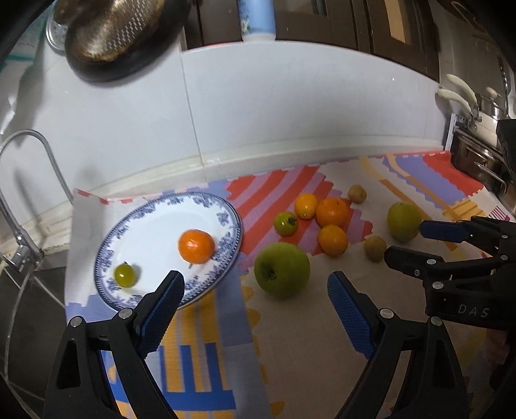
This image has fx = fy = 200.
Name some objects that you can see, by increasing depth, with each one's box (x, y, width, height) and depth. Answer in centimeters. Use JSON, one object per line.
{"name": "green apple", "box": [254, 242, 57, 56], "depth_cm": 15.8}
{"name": "green apple", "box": [387, 201, 36, 42], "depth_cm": 18.7}
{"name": "small green tomato", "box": [114, 262, 23, 26], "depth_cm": 18.7}
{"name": "orange tangerine", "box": [317, 225, 32, 32], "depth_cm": 19.8}
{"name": "orange tangerine", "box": [178, 229, 37, 35], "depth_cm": 19.9}
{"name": "orange tangerine", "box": [316, 197, 35, 31], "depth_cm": 22.3}
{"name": "orange tangerine", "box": [294, 193, 24, 26], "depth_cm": 24.7}
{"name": "blue and white plate", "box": [94, 192, 148, 118], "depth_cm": 25.9}

